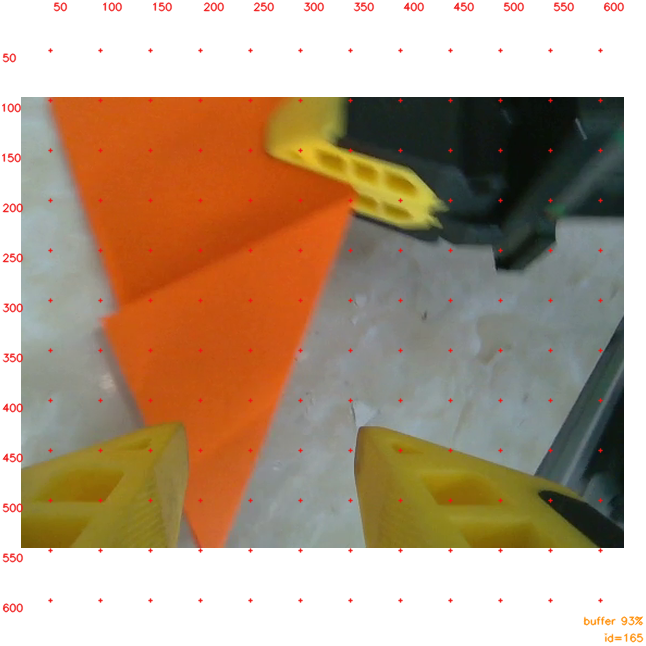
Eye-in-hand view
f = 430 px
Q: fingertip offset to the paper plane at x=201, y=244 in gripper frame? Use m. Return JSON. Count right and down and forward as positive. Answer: {"right_m": -0.025, "down_m": -0.021, "forward_m": 0.071}
